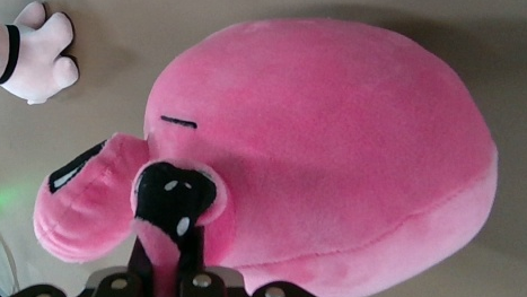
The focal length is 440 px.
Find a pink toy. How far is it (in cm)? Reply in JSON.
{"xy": [326, 150], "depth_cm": 18.1}
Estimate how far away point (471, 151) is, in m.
0.192
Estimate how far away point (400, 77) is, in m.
0.202
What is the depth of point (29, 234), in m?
0.864
